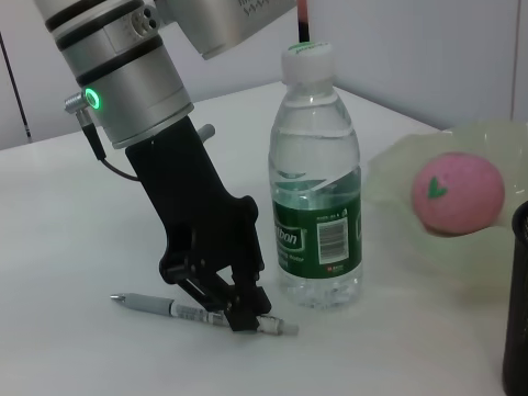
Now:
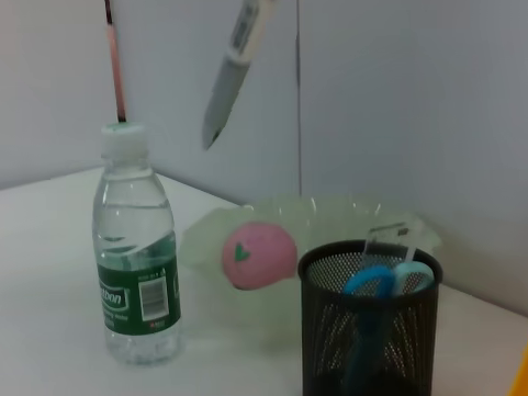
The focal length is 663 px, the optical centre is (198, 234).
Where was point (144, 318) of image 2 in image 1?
[321, 261]
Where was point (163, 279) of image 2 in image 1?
[344, 220]
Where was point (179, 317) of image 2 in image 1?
[360, 261]
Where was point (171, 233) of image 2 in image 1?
[356, 168]
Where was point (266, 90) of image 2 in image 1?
out of view
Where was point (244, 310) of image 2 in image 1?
[436, 257]
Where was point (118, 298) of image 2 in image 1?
[293, 239]
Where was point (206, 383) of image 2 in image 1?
[388, 336]
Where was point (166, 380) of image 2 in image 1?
[342, 327]
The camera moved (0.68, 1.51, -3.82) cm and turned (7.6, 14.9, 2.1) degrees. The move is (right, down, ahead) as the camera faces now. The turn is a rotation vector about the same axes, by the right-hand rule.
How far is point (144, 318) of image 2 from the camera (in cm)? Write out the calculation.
Same point in image 1: (321, 261)
Lens distortion: small
With the camera's turn undone = (321, 261) rotated by (-7.6, -14.9, -2.1) degrees = (150, 348)
Parallax in y = 348 - 318 = 30 px
Pixels from centre = 348 - 234 = 114 px
Depth = (focal length · move down - pixels from centre · move ahead) / parallax = (663 · 1.51 - 114 · (-3.82)) / 30 = (1001.13 - (-435.48)) / 30 = 1436.61 / 30 = 47.9 cm
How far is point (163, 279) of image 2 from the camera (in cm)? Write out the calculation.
Same point in image 1: (344, 220)
Lens distortion: small
With the camera's turn undone = (344, 220) rotated by (-7.6, -14.9, -2.1) degrees = (170, 306)
Parallax in y = 306 - 279 = 27 px
Pixels from centre = 306 - 234 = 72 px
Depth = (focal length · move down - pixels from centre · move ahead) / parallax = (663 · 1.51 - 72 · (-3.82)) / 27 = (1001.13 - (-275.04)) / 27 = 1276.17 / 27 = 47.3 cm
